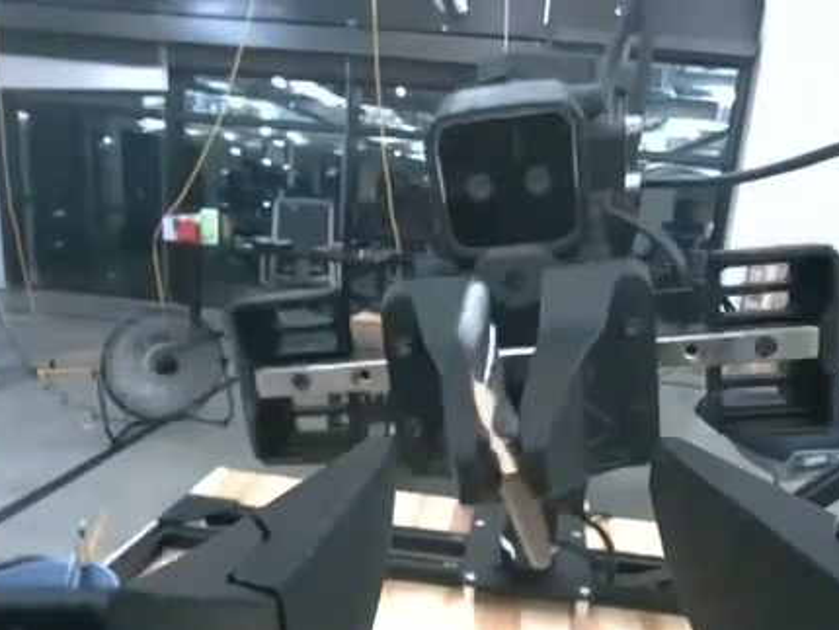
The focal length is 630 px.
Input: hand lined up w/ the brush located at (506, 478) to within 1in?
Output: Yes
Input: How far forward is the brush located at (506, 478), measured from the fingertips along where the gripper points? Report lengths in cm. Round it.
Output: It's 2cm.
